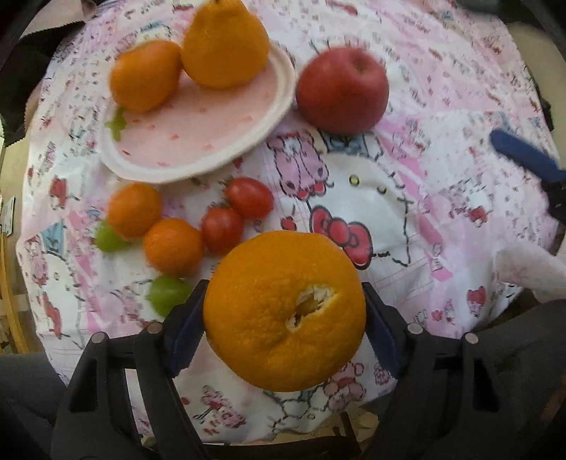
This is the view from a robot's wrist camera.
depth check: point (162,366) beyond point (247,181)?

No.

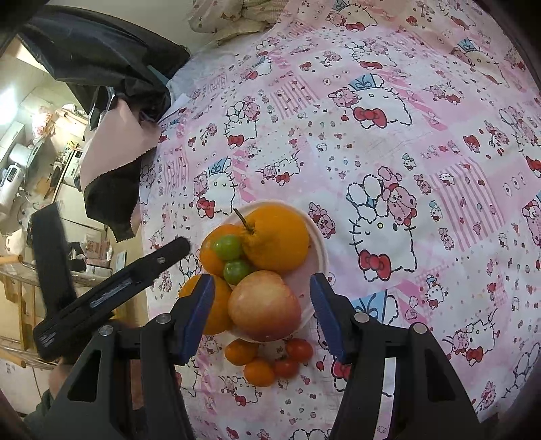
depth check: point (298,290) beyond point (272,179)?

No.

